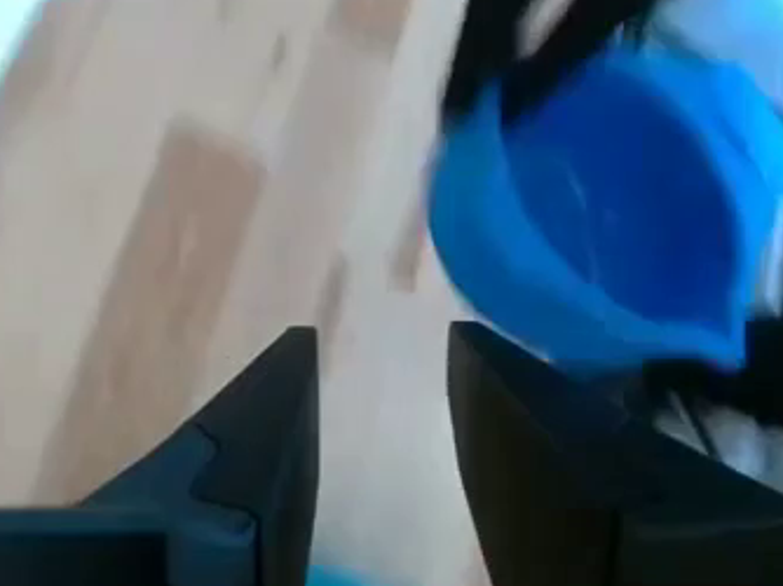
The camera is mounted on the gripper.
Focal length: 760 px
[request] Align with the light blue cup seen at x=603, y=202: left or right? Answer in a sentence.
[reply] Aligning the TCP with the light blue cup seen at x=603, y=202 requires a shift to the right.
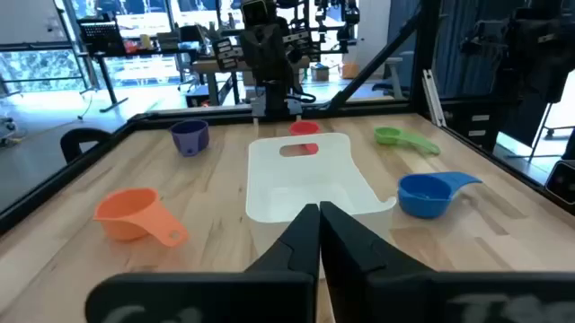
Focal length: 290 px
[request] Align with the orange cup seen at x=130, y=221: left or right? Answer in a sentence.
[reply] Aligning the TCP with the orange cup seen at x=130, y=221 requires a shift to the left.
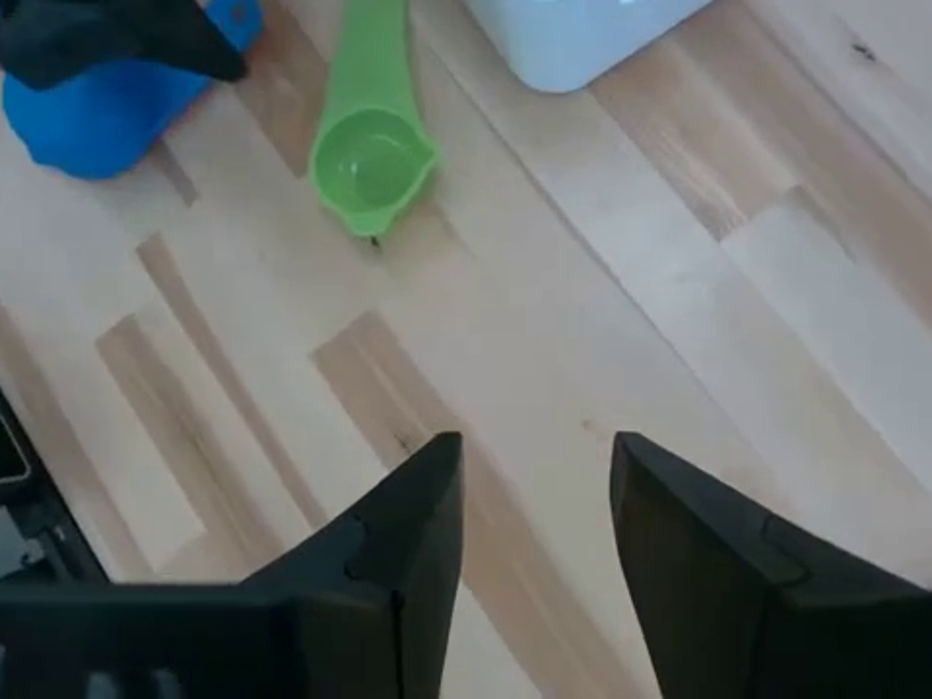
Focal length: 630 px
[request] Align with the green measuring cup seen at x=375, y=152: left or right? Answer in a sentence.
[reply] Aligning the TCP with the green measuring cup seen at x=375, y=152 requires a shift to the left.
